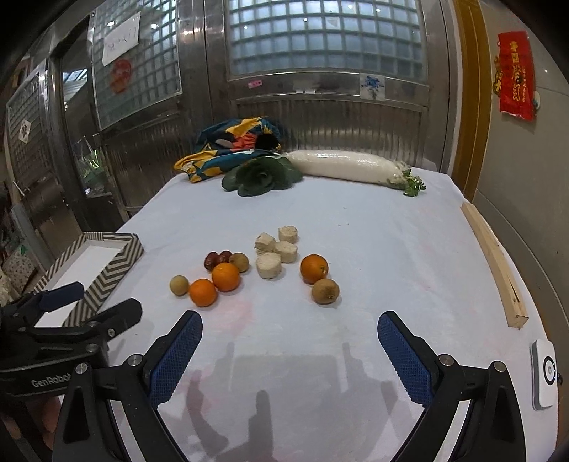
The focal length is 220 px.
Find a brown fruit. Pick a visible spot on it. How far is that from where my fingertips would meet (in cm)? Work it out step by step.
Where the fingertips would meet: pixel (287, 313), depth ≈ 12.9 cm
Brown fruit: pixel (324, 289), depth ≈ 21.9 cm
Ahead = object depth - fingertip depth = 21.9 - 12.9 = 9.0 cm
Right of the fingertips ≈ 3.8 cm
Down from the fingertips ≈ 0.1 cm
Distance = sqrt(ahead^2 + right^2 + down^2) = sqrt(9.0^2 + 3.8^2 + 0.1^2) = 9.8 cm
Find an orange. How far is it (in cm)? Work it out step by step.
Location: (226, 278)
Edges: (222, 262), (229, 291)
Span in pixels = sqrt((229 - 222)^2 + (291 - 262)^2) = 30 px
Actual span ≈ 3.4 cm
Depth = focal length * actual span / span in pixels = 220 * 3.4 / 30 = 24.9 cm
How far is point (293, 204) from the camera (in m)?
0.404
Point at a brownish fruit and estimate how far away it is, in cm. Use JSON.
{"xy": [210, 262], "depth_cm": 27.3}
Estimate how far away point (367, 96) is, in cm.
50.0
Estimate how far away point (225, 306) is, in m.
0.236
